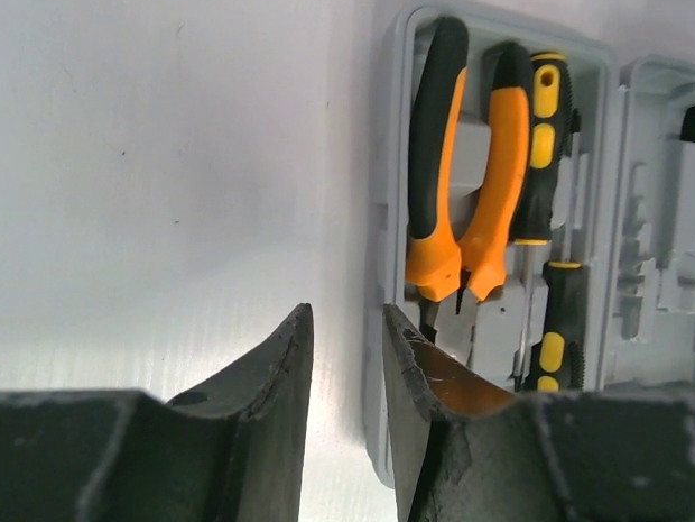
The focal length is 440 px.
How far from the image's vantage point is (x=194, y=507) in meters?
0.048

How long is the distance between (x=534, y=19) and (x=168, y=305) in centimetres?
21.1

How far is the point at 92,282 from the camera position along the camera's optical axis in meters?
0.154

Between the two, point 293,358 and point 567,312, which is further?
point 567,312

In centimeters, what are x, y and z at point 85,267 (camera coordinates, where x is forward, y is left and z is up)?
(15.3, 9.2, -0.2)

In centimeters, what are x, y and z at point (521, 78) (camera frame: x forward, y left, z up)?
(18.4, -7.4, 7.8)

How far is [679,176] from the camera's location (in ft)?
0.833

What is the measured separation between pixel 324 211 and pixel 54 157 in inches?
3.82

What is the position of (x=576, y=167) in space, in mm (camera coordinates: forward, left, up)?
(211, -112, 46)

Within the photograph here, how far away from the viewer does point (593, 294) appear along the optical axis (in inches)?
8.57

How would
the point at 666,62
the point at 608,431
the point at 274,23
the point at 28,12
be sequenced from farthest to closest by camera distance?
the point at 666,62, the point at 274,23, the point at 28,12, the point at 608,431

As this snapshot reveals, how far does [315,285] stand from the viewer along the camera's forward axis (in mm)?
185

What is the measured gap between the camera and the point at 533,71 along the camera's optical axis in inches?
7.42

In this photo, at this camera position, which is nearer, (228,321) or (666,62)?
(228,321)

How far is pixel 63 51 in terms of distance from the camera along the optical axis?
0.143 m

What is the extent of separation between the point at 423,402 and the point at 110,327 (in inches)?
5.18

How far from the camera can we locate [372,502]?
8.21 inches

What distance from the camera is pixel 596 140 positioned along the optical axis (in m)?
0.208

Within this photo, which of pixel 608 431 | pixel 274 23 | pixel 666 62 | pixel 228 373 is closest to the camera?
pixel 608 431

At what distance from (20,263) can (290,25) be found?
12.9 centimetres

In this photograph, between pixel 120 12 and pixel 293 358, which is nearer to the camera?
pixel 293 358

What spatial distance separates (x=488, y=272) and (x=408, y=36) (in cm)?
10.1

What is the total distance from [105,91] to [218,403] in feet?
0.422
